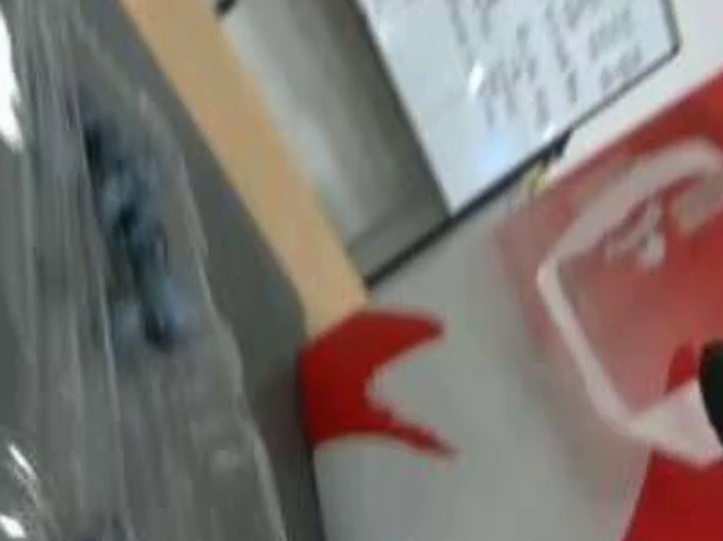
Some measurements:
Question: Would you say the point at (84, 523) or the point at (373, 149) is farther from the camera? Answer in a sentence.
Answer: Out of the point at (84, 523) and the point at (373, 149), the one further from the camera is the point at (373, 149).

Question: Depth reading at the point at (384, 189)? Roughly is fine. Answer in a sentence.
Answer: Seen from the camera, the point at (384, 189) lies at a depth of 3.4 m.

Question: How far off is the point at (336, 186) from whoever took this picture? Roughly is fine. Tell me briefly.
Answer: The camera depth at the point at (336, 186) is 3.3 m.

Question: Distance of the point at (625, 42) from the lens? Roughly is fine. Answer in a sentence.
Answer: From the lens, the point at (625, 42) is about 3.0 m away.

